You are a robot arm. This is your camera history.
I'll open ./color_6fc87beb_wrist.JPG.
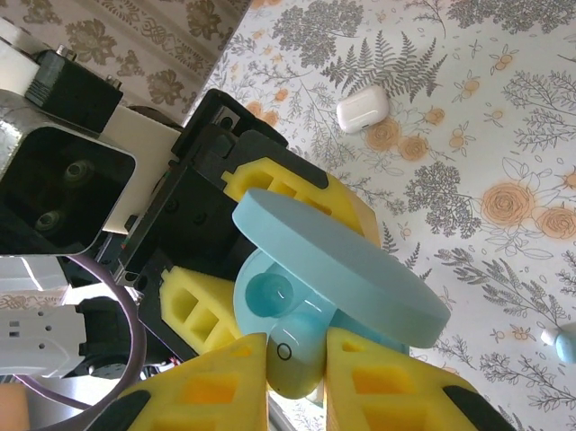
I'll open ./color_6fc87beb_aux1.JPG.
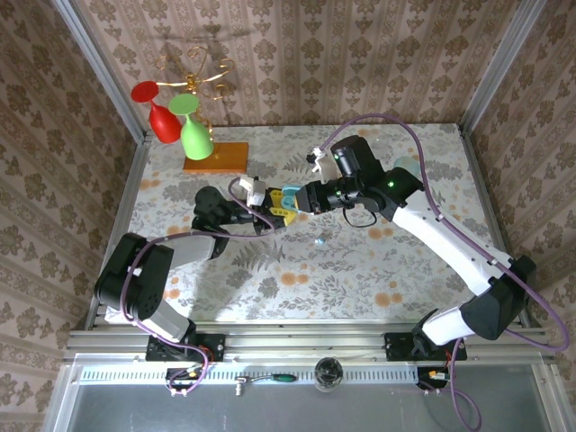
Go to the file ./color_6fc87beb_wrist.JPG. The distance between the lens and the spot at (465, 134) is 35 cm.
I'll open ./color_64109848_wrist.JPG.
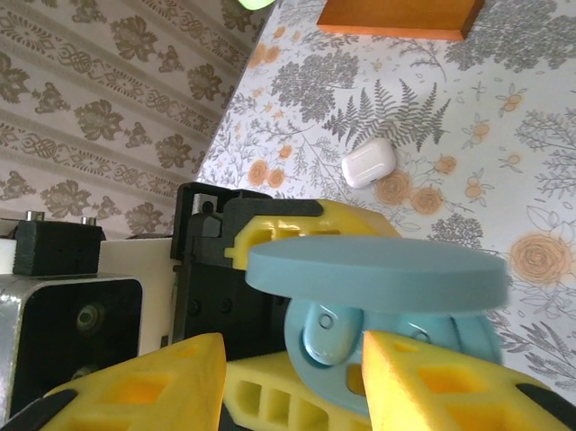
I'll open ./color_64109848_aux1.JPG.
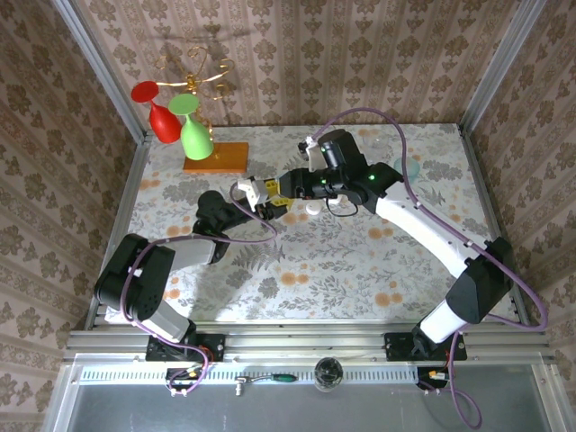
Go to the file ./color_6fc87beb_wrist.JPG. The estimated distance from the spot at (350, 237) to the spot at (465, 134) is 31 cm.
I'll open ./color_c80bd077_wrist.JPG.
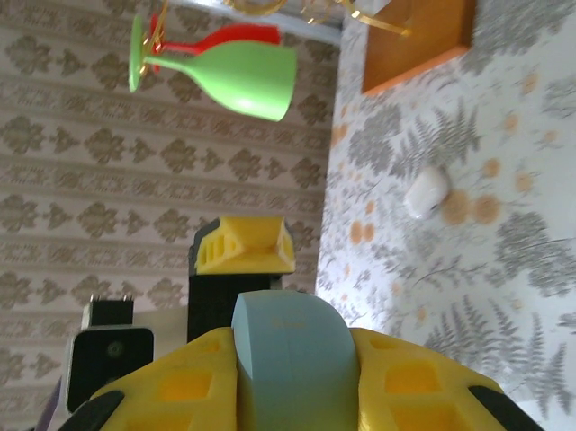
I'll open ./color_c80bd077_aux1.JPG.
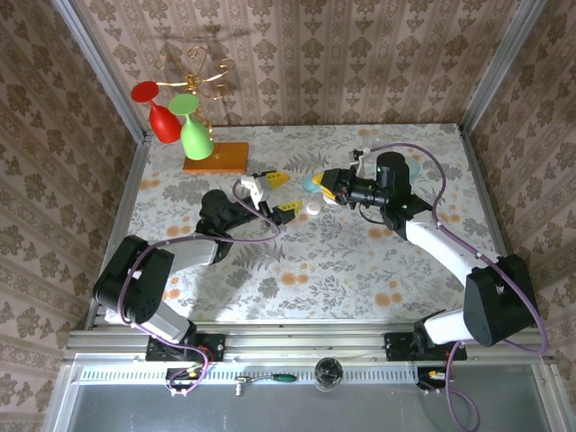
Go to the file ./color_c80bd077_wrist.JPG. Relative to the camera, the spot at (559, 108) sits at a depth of 28 cm.
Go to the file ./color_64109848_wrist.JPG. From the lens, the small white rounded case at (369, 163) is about 38 cm away.
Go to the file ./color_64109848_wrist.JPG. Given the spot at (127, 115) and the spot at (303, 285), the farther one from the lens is the spot at (127, 115).
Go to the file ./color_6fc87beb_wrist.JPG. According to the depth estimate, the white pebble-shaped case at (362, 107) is 40 cm from the camera.
